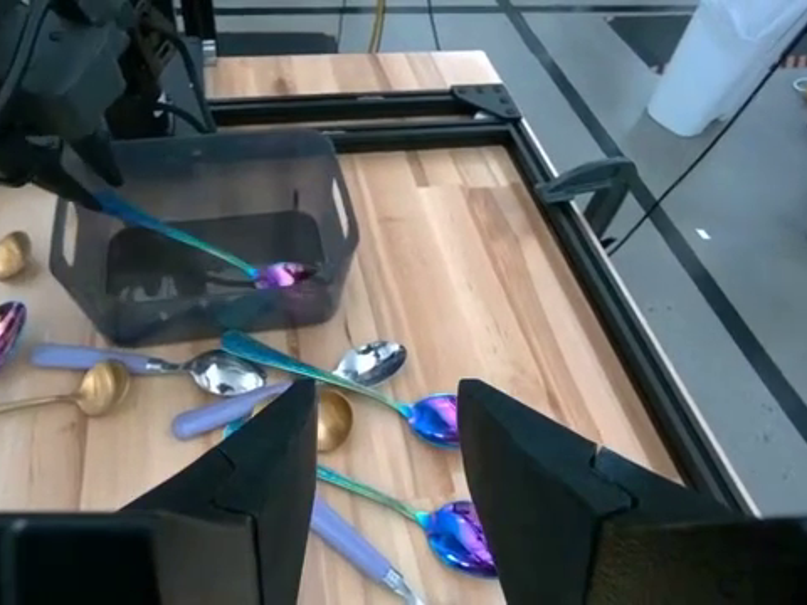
To reach the silver spoon at (231, 377), the hand has to go left.
To land the fingertips on the iridescent teal-handled spoon at (427, 414), translate the gripper 44 millimetres to the right, 142 millimetres down and 223 millimetres forward.
The off-center distance of the gold spoon at (9, 257) from the gripper centerline is 273 millimetres to the left.
